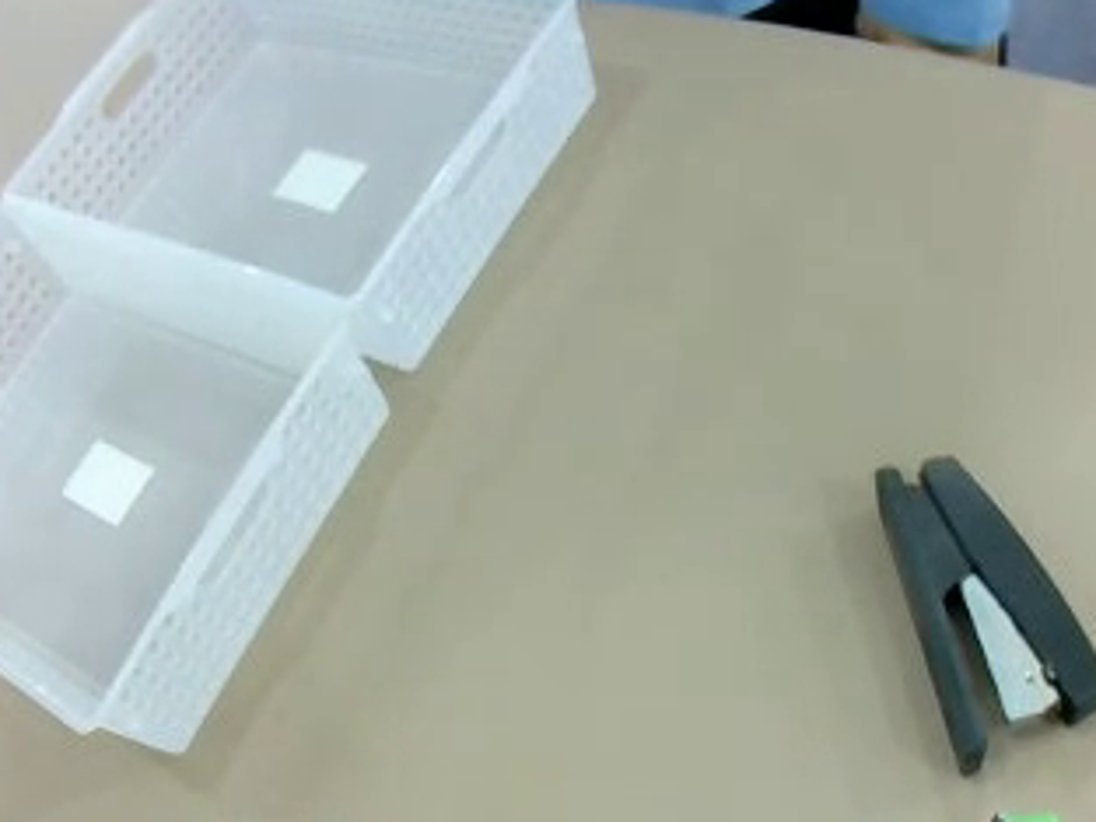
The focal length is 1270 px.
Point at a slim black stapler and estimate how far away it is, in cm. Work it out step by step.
Pixel: (996, 613)
Edge pixels: (914, 624), (1047, 579)
Span in the image = √((1047 − 914)² + (624 − 579)²) = 140 px
Actual span ≈ 5.3 cm
Distance = focal length × actual span ÷ span in the image = 1270 × 5.3 ÷ 140 = 48.1 cm
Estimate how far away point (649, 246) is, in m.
0.61
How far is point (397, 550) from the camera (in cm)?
56.9
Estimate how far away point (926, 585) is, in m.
0.47
